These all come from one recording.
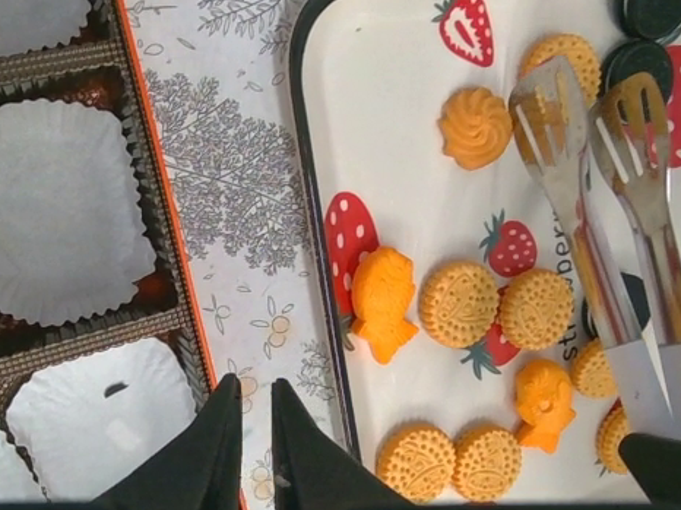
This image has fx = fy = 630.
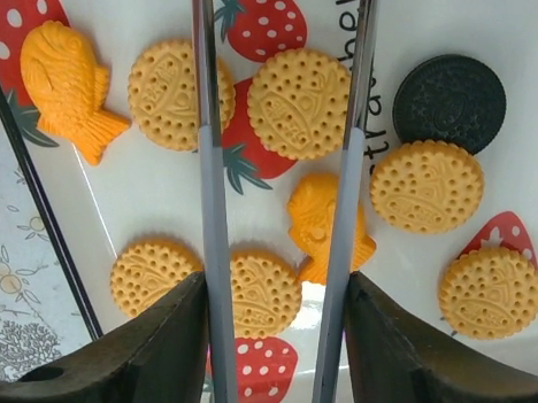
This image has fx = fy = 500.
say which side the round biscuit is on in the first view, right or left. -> Right
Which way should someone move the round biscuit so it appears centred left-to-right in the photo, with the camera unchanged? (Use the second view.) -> Right
